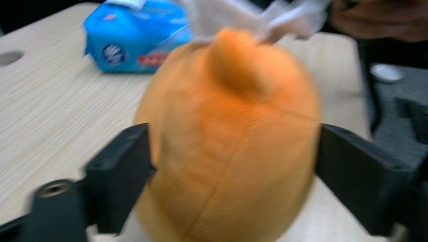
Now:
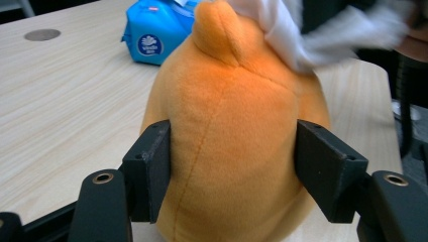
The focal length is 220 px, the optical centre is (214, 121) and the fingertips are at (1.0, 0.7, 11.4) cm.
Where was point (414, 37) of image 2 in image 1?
[351, 17]
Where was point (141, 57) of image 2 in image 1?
[109, 67]
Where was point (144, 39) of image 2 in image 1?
[108, 48]
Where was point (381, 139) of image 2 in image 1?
[352, 109]
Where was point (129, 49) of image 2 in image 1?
[96, 61]
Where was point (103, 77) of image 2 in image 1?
[73, 93]
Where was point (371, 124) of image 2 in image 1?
[342, 96]
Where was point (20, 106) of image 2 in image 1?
out of view
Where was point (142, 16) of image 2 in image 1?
[100, 26]
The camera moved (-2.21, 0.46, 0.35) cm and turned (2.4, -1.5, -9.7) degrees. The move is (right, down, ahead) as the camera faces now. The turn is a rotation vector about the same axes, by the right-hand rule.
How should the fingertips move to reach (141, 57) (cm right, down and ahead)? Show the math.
In image 1: (109, 67)
Lens distortion: small, but there's too little parallax to triangulate reliably
Depth ≈ 29.7 cm
Right of the camera = (x − centre x) × depth ÷ focal length = (141 − 214) × 29.7 ÷ 220 = -9.9 cm
Down from the camera = (y − centre y) × depth ÷ focal length = (57 − 121) × 29.7 ÷ 220 = -8.6 cm
From the fingertips = (right, down, depth) − fingertips = (-9.9, -8.6, 29.7) − (1.0, 0.7, 11.4) = (-10.9, -9.3, 18.3) cm
Between the fingers? no
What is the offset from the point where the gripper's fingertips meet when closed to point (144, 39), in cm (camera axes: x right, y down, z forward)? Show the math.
In image 1: (108, 48)
Lens distortion: small, but there's too little parallax to triangulate reliably
Depth ≈ 27.9 cm
Right of the camera = (x − centre x) × depth ÷ focal length = (144 − 214) × 27.9 ÷ 220 = -8.9 cm
Down from the camera = (y − centre y) × depth ÷ focal length = (39 − 121) × 27.9 ÷ 220 = -10.4 cm
From the fingertips = (right, down, depth) − fingertips = (-8.9, -10.4, 27.9) − (1.0, 0.7, 11.4) = (-9.9, -11.1, 16.5) cm
Between the fingers? no
